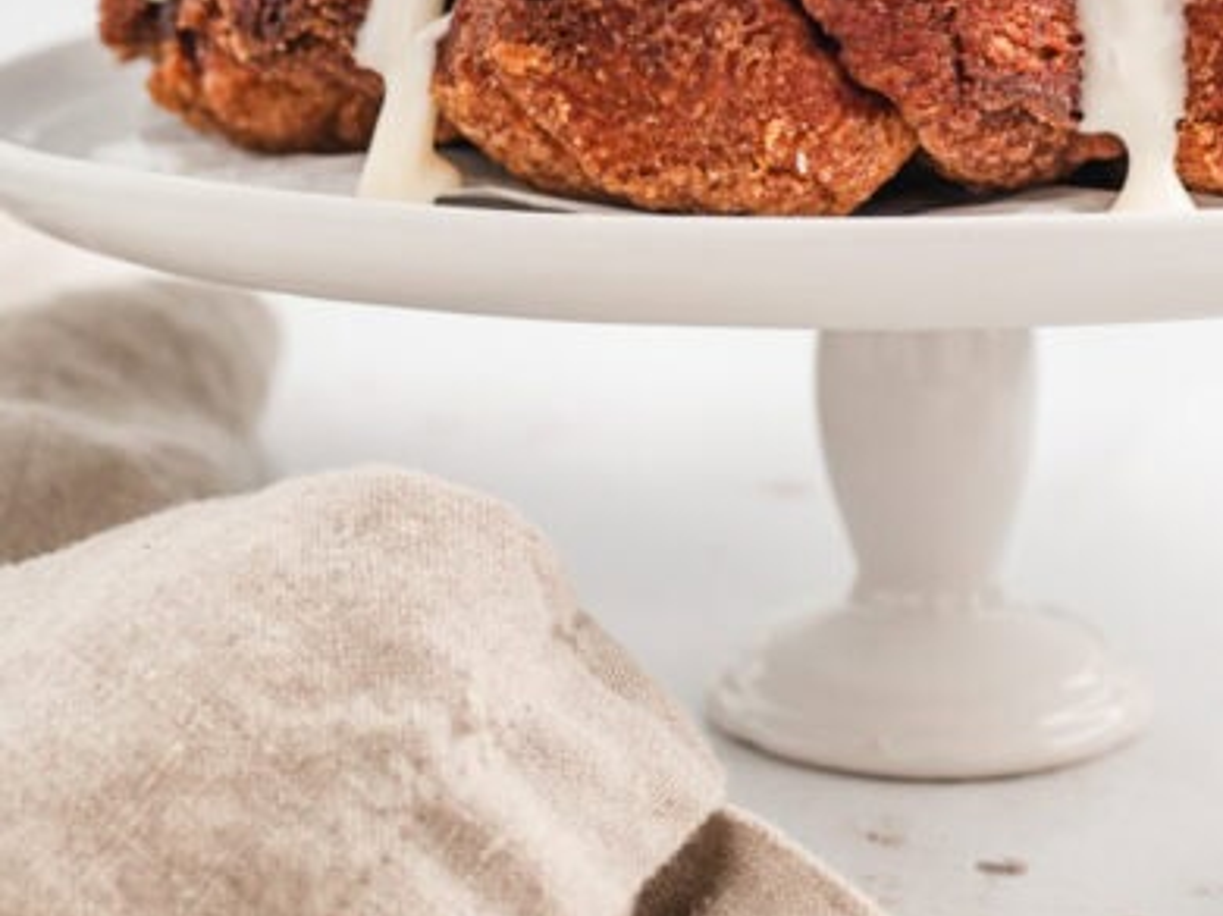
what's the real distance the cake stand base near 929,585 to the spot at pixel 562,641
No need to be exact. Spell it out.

One hundred fifty-four millimetres

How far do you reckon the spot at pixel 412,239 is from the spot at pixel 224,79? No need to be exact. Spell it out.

Ninety-five millimetres

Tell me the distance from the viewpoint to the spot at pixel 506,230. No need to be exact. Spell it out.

Six hundred ninety-two millimetres

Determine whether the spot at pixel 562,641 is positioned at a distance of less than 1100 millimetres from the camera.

Yes

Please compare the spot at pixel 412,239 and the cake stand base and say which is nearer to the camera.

The spot at pixel 412,239

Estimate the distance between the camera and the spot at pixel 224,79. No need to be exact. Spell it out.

Seven hundred eighty-one millimetres

